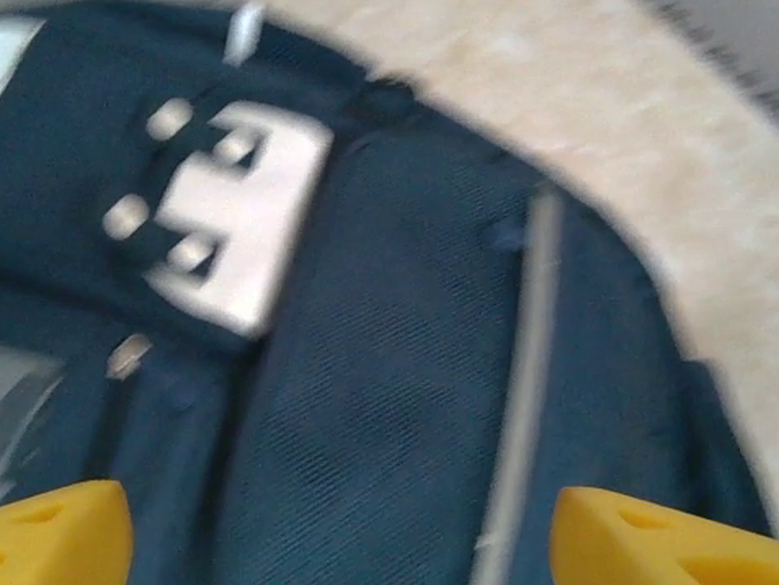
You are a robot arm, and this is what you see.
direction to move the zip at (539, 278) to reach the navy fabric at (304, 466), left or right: left
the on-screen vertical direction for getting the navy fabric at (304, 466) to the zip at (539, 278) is up
